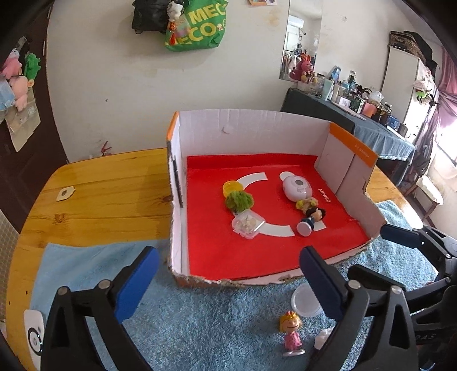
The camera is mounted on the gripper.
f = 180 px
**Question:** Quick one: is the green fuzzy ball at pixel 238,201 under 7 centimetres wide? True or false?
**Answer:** True.

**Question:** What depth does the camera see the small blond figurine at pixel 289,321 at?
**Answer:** 12.8 centimetres.

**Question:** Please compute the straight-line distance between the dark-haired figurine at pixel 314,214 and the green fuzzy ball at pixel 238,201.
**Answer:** 10.8 centimetres.

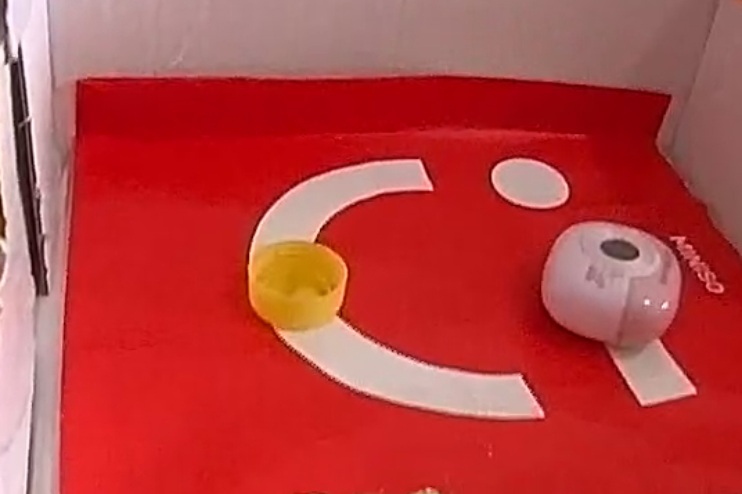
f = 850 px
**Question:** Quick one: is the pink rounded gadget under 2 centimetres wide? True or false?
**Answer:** False.

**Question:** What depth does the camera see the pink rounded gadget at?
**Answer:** 25.7 centimetres.

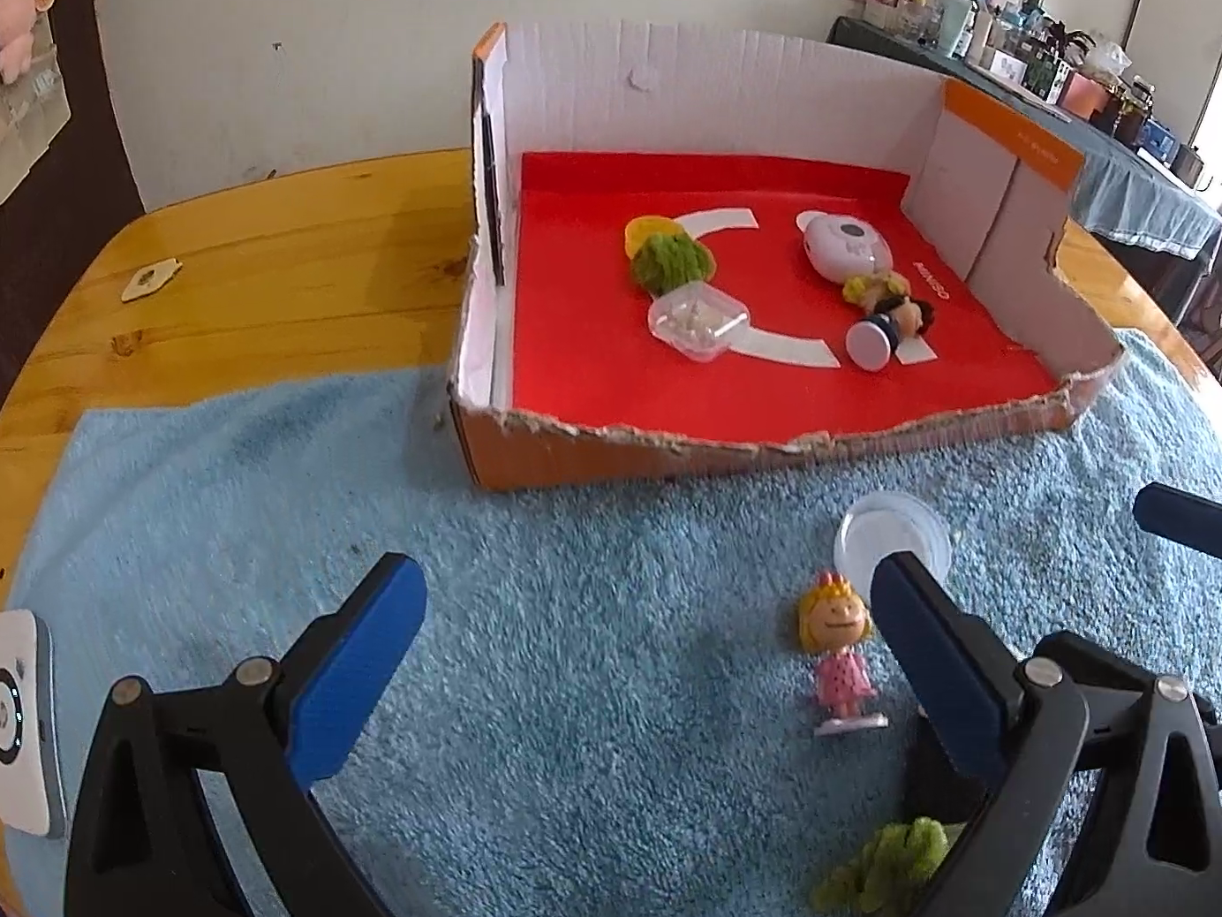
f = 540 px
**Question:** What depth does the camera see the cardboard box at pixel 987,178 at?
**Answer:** 25.6 centimetres.

